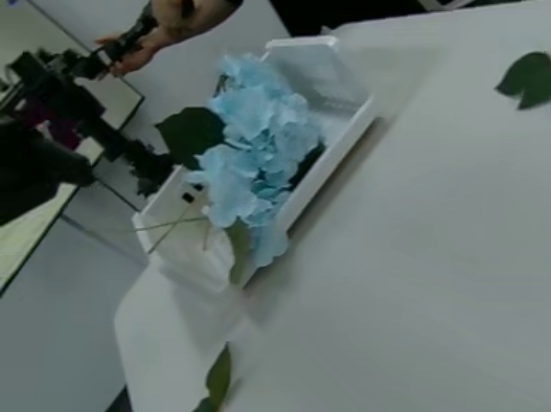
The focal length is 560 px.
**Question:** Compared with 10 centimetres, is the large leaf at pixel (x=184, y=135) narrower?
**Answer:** Yep

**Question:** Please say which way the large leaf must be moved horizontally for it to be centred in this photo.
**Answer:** Right

